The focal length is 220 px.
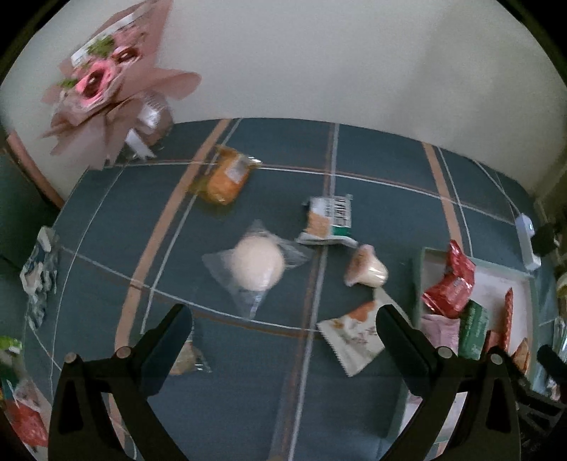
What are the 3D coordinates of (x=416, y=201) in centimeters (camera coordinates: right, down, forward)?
(20.8, -6.6, 28.7)

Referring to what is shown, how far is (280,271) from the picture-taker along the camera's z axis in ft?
0.728

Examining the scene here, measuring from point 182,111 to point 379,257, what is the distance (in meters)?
0.505

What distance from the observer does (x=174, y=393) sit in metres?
0.183

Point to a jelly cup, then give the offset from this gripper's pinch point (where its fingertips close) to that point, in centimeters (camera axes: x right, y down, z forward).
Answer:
(367, 271), offset (8.7, -0.6, 7.9)

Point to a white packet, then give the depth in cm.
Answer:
[354,337], 19.4 cm

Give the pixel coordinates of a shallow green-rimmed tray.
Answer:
[425,277]

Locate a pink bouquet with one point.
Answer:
(106,89)

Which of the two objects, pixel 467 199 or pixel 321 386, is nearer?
pixel 321 386

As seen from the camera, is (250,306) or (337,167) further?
(337,167)

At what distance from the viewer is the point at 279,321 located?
0.222 meters

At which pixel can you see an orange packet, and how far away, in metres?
(227,177), 0.267 metres

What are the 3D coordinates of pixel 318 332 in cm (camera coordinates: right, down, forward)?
(3.8, 9.4, 21.5)

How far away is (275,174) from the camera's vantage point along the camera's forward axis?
32.0 centimetres

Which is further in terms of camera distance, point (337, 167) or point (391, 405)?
point (337, 167)

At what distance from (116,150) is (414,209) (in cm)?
48.1

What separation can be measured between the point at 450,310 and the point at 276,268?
0.693ft

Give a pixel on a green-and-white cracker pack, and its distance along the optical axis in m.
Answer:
[330, 220], 0.247 m

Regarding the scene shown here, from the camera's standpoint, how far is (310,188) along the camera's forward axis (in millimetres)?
304

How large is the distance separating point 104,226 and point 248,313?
0.313 meters

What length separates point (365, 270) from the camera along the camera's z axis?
0.208 meters

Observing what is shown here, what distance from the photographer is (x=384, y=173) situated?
12.38 inches

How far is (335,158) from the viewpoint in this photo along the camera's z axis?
33.1 centimetres
